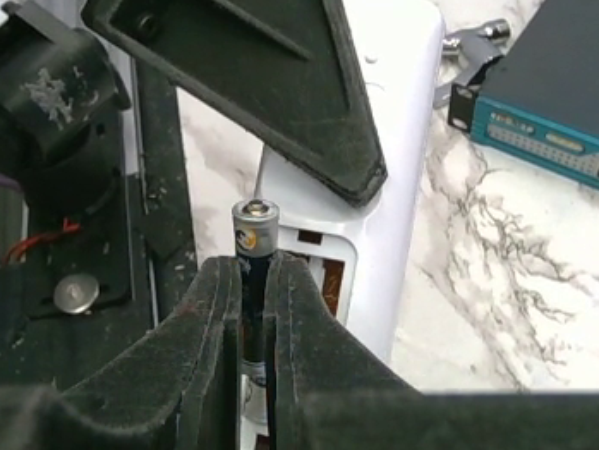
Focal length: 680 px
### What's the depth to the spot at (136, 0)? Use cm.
~17.1 cm

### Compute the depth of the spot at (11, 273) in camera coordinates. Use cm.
~45.6 cm

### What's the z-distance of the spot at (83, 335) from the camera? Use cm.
~42.7 cm

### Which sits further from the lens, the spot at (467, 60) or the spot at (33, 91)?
the spot at (467, 60)

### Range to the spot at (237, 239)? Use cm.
~14.4 cm

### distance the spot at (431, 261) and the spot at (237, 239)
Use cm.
~31.0 cm

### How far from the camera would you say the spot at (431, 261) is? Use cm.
~43.8 cm

